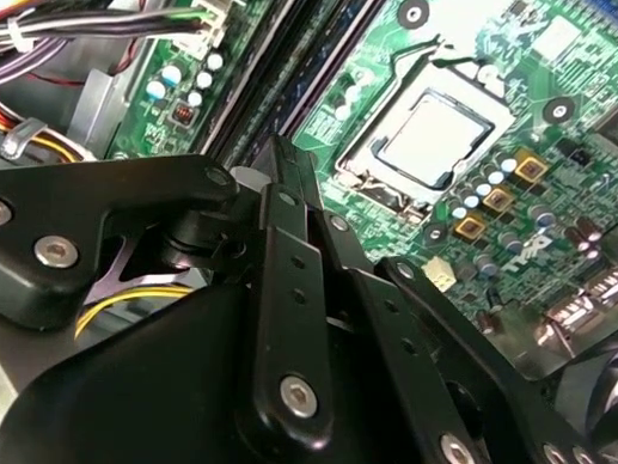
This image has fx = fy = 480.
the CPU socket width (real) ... 5 centimeters
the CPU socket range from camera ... 19 centimeters
